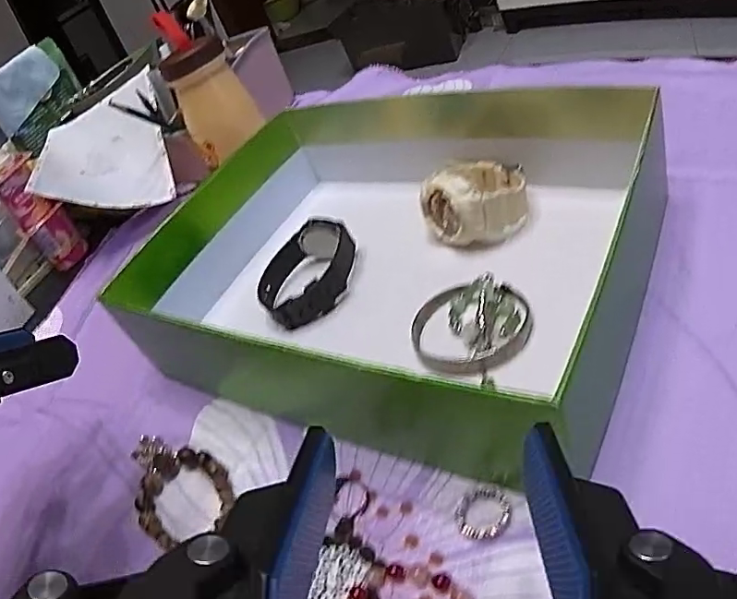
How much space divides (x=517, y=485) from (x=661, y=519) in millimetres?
59

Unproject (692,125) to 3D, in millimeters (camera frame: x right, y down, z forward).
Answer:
(228, -125, 344)

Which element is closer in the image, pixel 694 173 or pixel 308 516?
pixel 308 516

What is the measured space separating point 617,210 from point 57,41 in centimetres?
425.2

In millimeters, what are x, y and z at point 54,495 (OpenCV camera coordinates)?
(-209, 127, 317)

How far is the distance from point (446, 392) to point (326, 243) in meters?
0.21

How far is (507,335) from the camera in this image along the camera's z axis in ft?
0.88

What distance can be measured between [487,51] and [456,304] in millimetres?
1644

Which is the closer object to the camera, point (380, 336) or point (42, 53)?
point (380, 336)

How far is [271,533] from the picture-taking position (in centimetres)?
8.7

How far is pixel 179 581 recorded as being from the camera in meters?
0.07

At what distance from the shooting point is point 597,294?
0.579 ft

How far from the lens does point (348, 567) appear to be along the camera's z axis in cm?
22.1

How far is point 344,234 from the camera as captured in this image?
0.35 m

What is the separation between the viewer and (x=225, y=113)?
47.4 centimetres

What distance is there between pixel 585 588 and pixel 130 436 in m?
0.32

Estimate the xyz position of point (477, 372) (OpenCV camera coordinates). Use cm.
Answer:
(5.1, 3.5, 26.4)

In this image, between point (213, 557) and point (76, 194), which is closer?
point (213, 557)

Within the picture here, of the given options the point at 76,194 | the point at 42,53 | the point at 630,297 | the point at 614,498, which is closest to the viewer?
the point at 614,498

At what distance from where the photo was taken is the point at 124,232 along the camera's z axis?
55.0 centimetres

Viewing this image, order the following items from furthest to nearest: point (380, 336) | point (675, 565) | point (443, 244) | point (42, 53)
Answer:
1. point (42, 53)
2. point (443, 244)
3. point (380, 336)
4. point (675, 565)

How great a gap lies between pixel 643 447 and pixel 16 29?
4.22 meters

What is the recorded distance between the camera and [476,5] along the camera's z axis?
181.9cm
